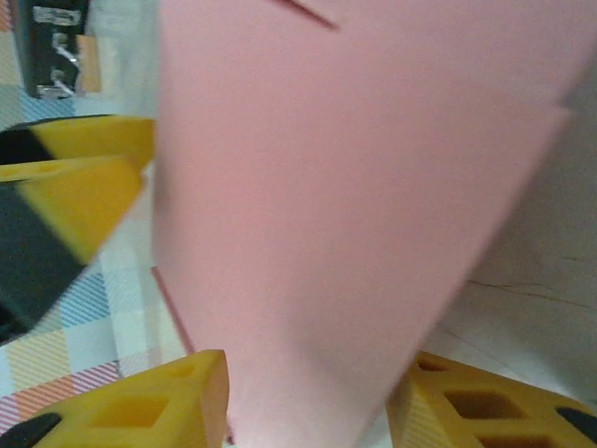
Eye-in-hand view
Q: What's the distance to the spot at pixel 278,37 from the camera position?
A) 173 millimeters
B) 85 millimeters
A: B) 85 millimeters
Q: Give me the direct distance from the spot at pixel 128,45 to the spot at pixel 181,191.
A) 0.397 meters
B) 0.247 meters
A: B) 0.247 meters
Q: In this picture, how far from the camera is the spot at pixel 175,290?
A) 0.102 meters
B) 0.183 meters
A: B) 0.183 meters
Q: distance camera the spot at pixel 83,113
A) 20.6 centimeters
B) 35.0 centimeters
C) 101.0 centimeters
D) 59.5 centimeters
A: D) 59.5 centimeters
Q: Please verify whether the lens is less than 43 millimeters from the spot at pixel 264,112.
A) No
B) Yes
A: A) No
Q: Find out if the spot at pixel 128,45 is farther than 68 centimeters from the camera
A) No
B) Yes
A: A) No
